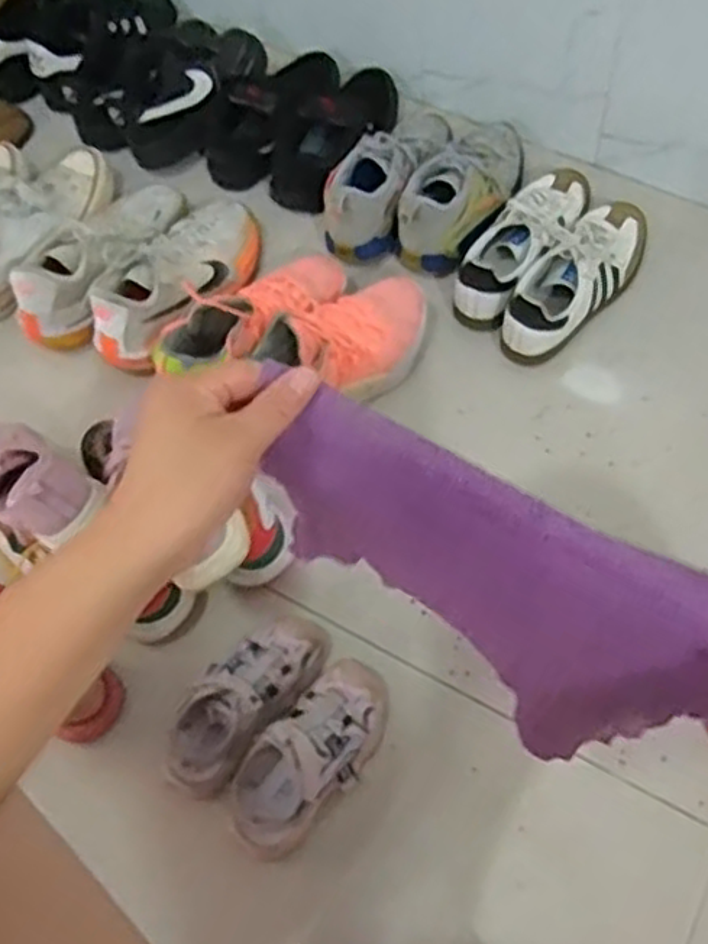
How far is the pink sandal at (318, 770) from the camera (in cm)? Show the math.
Edge pixels: (379, 676), (237, 834)
Real span across the line of sight: about 21.2 cm
Span in the image = sqrt((379 - 237)^2 + (834 - 676)^2) = 212 px
Focal length: about 850 px
Depth = focal length * real span / span in the image = 850 * 21.2 / 212 = 85.0 cm
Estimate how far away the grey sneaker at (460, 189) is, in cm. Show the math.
Edge pixels: (511, 124), (401, 262)
Real span across the line of sight: about 25.2 cm
Span in the image = sqrt((511 - 401)^2 + (262 - 124)^2) = 176 px
Depth = focal length * real span / span in the image = 850 * 25.2 / 176 = 121.7 cm
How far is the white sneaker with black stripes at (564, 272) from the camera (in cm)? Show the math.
Edge pixels: (643, 212), (504, 352)
Real span across the line of sight: about 26.9 cm
Span in the image = sqrt((643 - 504)^2 + (352 - 212)^2) = 197 px
Depth = focal length * real span / span in the image = 850 * 26.9 / 197 = 116.1 cm
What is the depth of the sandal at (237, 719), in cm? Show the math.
Edge pixels: (307, 619), (172, 782)
Real span across the line of sight: about 22.1 cm
Span in the image = sqrt((307 - 172)^2 + (782 - 619)^2) = 212 px
Depth = focal length * real span / span in the image = 850 * 22.1 / 212 = 88.6 cm
